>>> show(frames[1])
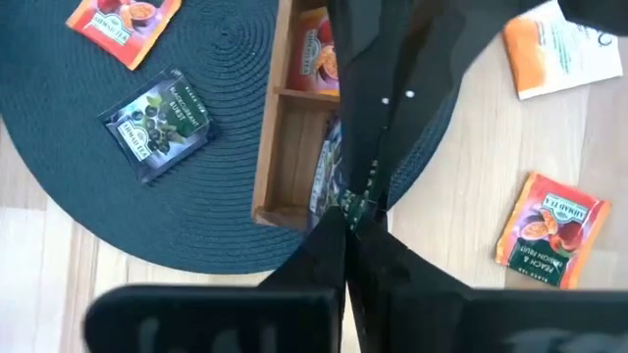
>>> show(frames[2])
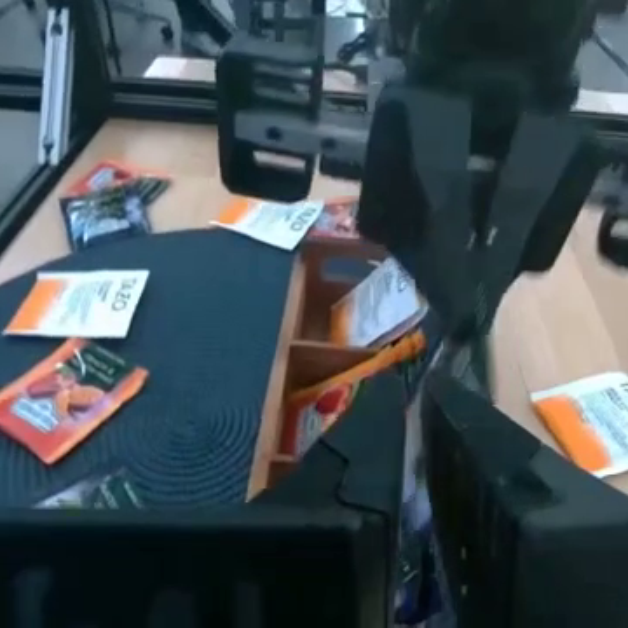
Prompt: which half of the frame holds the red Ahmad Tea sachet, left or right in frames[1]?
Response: right

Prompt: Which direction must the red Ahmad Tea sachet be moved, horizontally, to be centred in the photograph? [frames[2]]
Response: right

